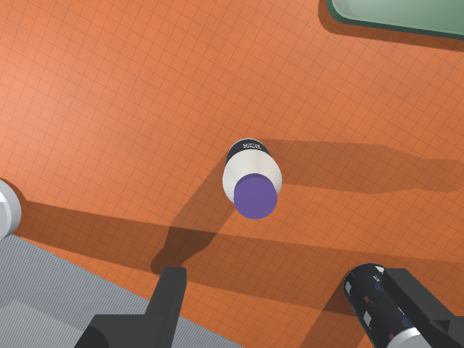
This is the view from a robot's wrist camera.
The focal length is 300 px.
the can at pixel (x=379, y=309) approach depth from the gripper tips: 15.9 cm.
depth reading for the spot at (x=277, y=36): 33.0 cm.
end effector lateral offset to the can at pixel (x=379, y=309): Right 13.2 cm.
left/right shift for the bottle at pixel (x=254, y=185): Left 0.7 cm.
